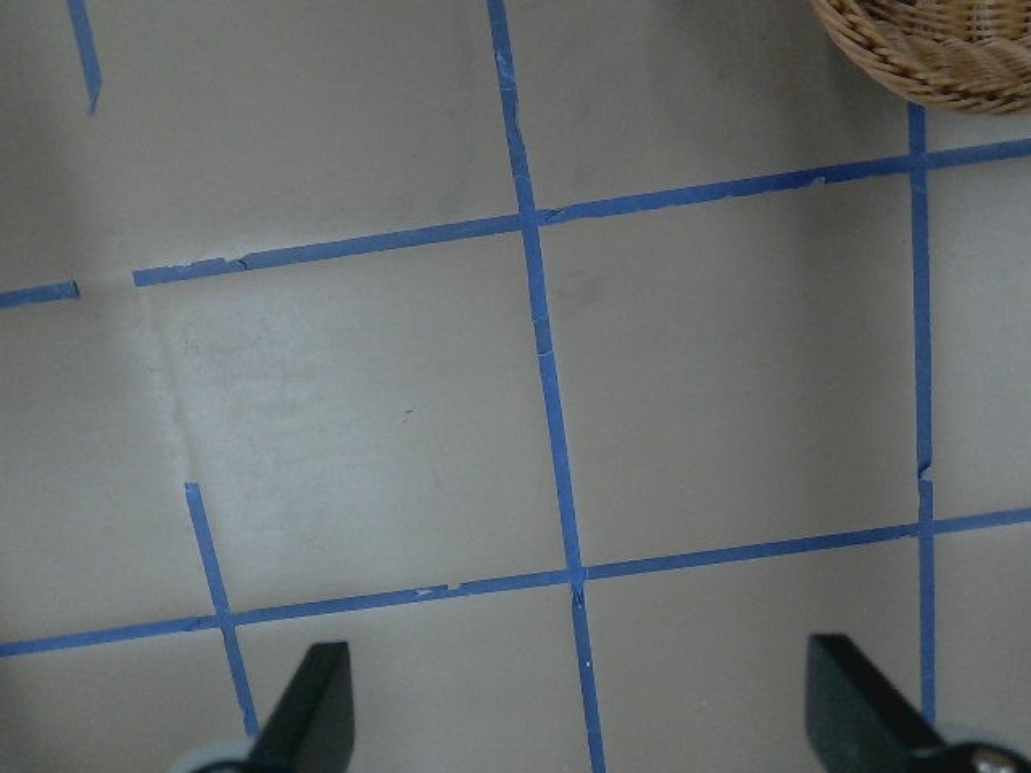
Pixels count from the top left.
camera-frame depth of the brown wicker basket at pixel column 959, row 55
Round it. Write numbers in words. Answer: forty centimetres
